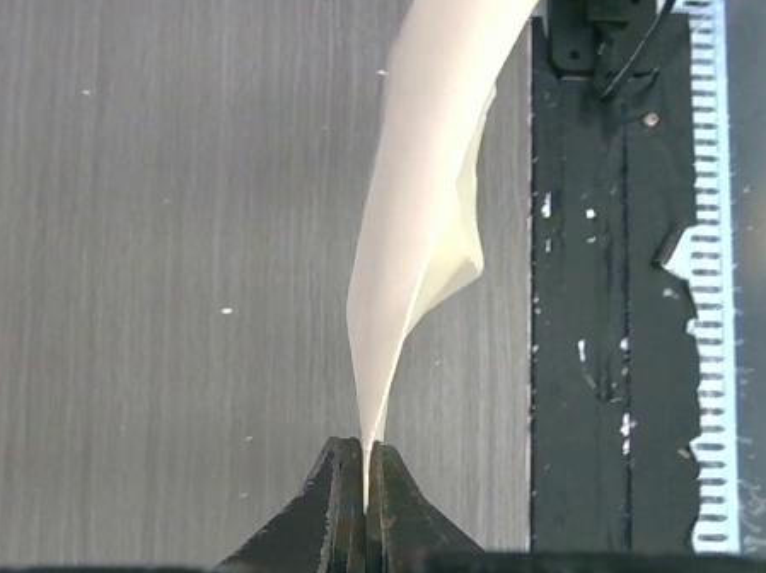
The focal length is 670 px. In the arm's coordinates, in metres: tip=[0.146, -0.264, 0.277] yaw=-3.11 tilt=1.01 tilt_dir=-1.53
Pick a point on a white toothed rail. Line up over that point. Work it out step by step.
White toothed rail: at (712, 300)
Going straight down, the gripper lands at: (376, 457)
Gap right in the image ≈ 0.212 m
Gap up in the image ≈ 0.096 m
Image right, in the arm's axes = (cos(yaw), sin(yaw)) = (cos(-3.11), sin(-3.11)) = (-1.000, -0.032)
Image up, in the arm's axes = (-sin(yaw), cos(yaw)) = (0.032, -1.000)
Move = gap right · image right + gap up · image up = 0.212 · (-1.000, -0.032) + 0.096 · (0.032, -1.000) = (-0.209, -0.103) m
Goal = tip + move = (0.146, -0.264) + (-0.209, -0.103) = (-0.063, -0.367) m
Length of the move = √((-0.209)² + (-0.103)²) = 0.233 m
Lined up before moving (within 0.02 m)? 0.233 ≥ 0.02, so no
